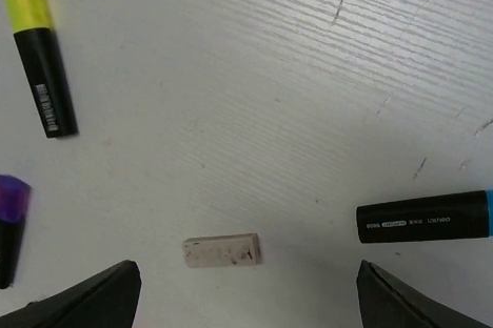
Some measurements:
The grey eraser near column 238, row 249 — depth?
11.2 in
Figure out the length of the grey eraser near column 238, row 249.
2.2 in
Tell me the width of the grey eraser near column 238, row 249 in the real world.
0.8 in
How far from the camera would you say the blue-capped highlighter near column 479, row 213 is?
9.0 in
